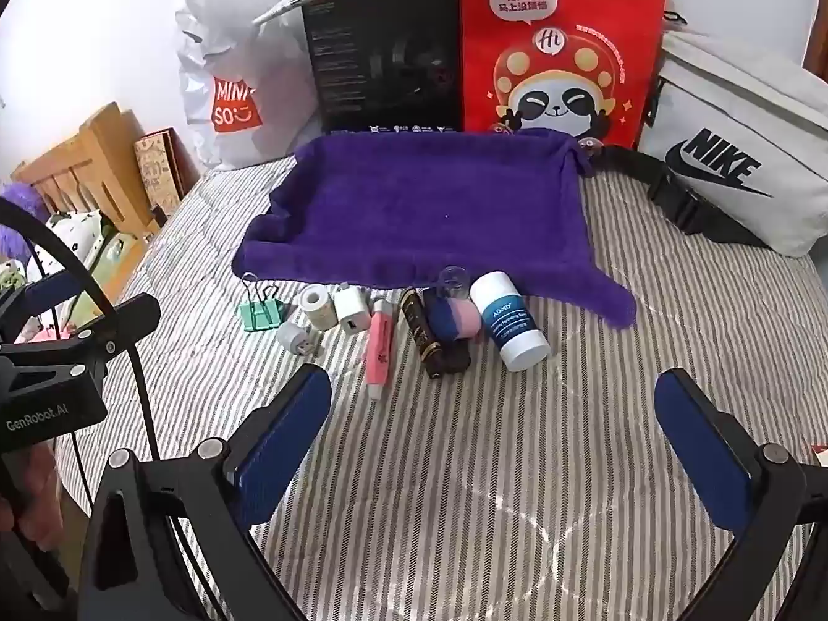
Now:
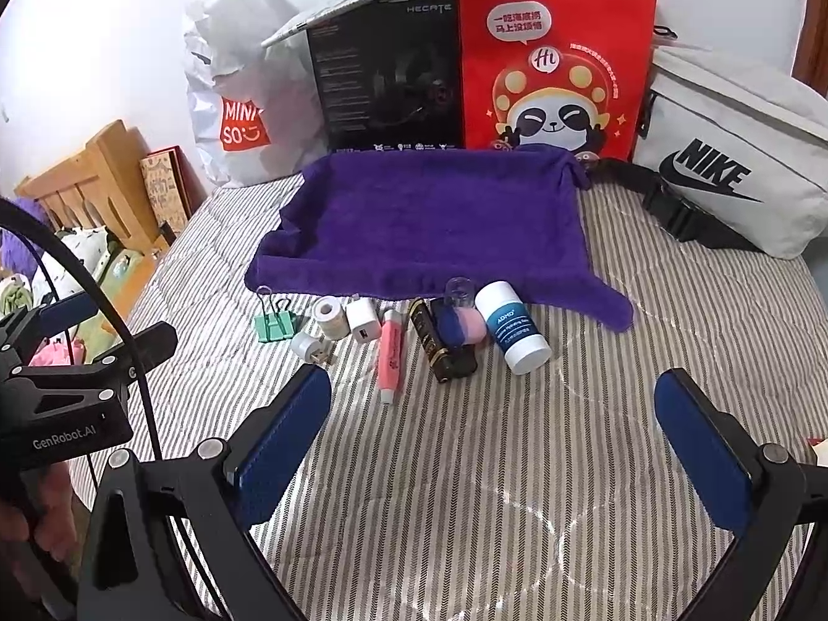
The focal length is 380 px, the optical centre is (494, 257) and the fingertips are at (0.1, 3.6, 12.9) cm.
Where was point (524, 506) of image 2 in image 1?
[517, 512]
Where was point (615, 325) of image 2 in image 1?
[617, 321]
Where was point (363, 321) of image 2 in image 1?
[352, 311]
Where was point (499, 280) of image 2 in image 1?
[496, 271]
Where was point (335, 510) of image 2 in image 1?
[320, 510]
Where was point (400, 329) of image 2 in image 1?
[390, 320]
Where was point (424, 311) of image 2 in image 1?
[416, 302]
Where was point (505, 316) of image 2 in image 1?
[501, 309]
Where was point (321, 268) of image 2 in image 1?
[310, 255]
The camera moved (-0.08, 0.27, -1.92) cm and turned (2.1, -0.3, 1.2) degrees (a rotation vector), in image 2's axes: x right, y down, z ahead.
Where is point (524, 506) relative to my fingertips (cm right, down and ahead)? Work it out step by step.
Same point in image 1: (517, 512)
Lens distortion: too large to triangulate
Depth ≈ 22.1 cm
Right of the camera ≈ 2.1 cm
Down from the camera ≈ 17.2 cm
From the fingertips = (right, down, depth) − fingertips = (2.1, 17.2, 22.1) − (0.1, 3.6, 12.9) = (2.0, 13.6, 9.2) cm
Between the fingers? no
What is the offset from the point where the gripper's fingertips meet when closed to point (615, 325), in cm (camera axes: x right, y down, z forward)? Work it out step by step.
Same point in image 1: (617, 321)
Lens distortion: small
Corrected for the turn = (617, 321) rotated by (-2.1, 0.3, -1.2) degrees = (622, 333)
Shift in y = 333 − 325 = 8 px, too small to triangulate
Depth ≈ 32.0 cm
Right of the camera ≈ 10.8 cm
Down from the camera ≈ 6.0 cm
From the fingertips = (right, down, depth) − fingertips = (10.8, 6.0, 32.0) − (0.1, 3.6, 12.9) = (10.7, 2.4, 19.1) cm
Between the fingers? no
